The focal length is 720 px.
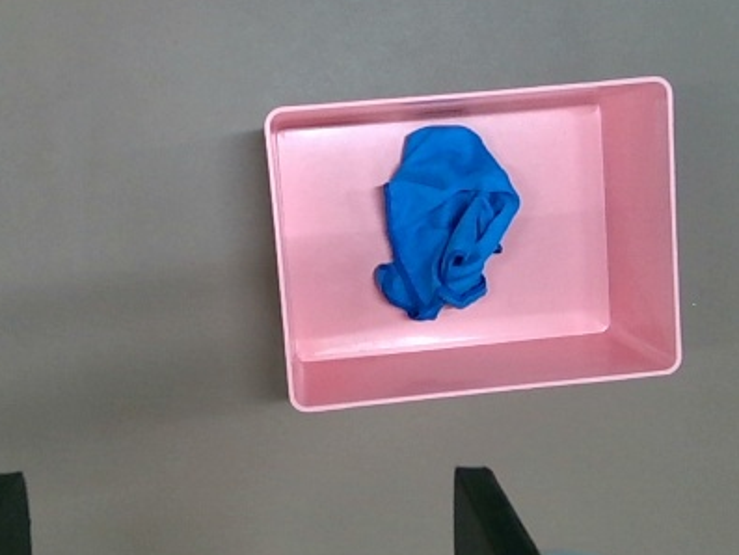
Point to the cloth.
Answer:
[443,224]

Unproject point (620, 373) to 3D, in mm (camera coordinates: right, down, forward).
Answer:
(204, 77, 624)

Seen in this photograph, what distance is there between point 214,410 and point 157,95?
29.3 cm

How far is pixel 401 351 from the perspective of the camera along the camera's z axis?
2.249 feet

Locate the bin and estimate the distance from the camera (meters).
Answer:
(639,239), 0.648 meters

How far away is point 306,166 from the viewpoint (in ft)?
2.11

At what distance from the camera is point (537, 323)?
70.1 centimetres

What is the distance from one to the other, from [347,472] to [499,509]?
0.58 metres

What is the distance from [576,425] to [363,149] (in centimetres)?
33.4

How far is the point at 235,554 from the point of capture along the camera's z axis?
69.8cm

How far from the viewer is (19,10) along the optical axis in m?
0.58

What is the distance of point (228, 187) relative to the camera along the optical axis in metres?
0.64

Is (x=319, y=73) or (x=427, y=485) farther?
(x=427, y=485)

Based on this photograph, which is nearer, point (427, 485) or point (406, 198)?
point (406, 198)

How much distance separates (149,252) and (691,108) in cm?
51.6

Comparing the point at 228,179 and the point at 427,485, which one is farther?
the point at 427,485

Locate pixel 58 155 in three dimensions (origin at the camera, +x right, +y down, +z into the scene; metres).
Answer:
(-0.276, -0.108, 0.609)

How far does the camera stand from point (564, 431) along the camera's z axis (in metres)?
0.73

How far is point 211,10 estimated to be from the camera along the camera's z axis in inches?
23.92
